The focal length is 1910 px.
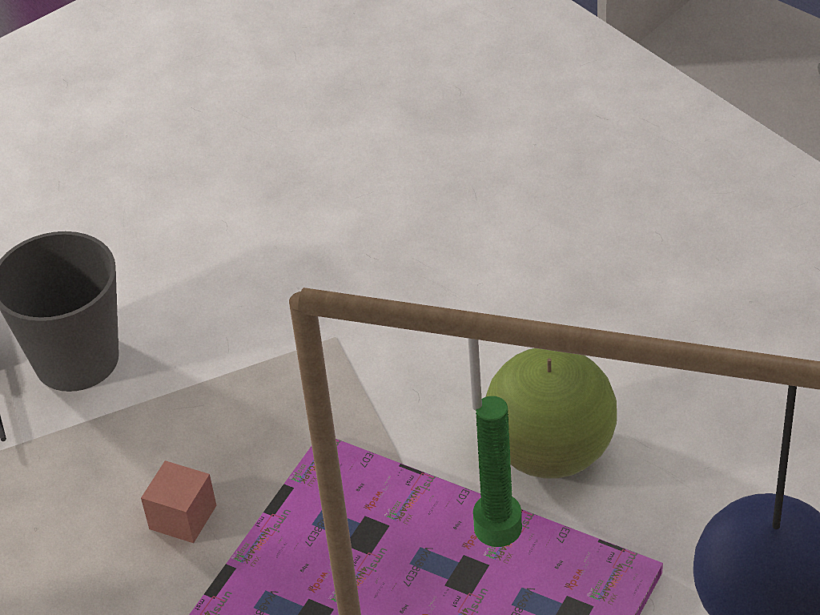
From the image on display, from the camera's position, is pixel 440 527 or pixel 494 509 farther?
pixel 440 527

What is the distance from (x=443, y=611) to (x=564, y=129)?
0.455 meters

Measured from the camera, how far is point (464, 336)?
0.657 metres

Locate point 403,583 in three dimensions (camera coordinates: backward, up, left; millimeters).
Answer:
(-1151, -166, 4)

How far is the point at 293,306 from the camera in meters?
0.671

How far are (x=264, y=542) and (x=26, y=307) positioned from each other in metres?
0.253

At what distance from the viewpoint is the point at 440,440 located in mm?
1243

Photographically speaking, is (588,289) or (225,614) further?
(588,289)

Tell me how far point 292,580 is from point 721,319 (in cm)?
35.4

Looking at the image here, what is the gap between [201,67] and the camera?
5.013ft

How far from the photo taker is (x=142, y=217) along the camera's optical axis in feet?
4.625

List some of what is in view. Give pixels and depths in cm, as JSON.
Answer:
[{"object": "bolt", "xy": [495, 477], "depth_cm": 70.7}, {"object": "cup", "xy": [59, 289], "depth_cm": 130.8}]

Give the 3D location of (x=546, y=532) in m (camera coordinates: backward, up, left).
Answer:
(-1.171, -0.138, -0.084)

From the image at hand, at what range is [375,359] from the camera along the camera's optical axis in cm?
129.6

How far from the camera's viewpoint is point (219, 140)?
146.4 cm

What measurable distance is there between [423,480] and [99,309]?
23.9cm

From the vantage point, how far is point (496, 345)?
129.8 cm

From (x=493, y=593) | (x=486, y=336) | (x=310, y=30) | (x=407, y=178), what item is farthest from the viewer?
(x=310, y=30)
